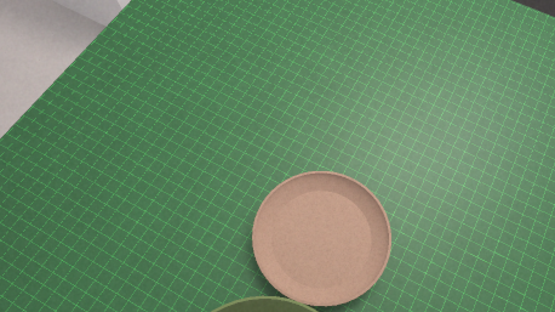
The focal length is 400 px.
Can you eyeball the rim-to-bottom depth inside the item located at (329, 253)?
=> 0.7 inches
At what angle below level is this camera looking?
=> 63°
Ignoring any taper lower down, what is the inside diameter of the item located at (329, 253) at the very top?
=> 7.4 inches
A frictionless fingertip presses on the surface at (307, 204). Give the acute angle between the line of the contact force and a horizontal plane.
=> 90°
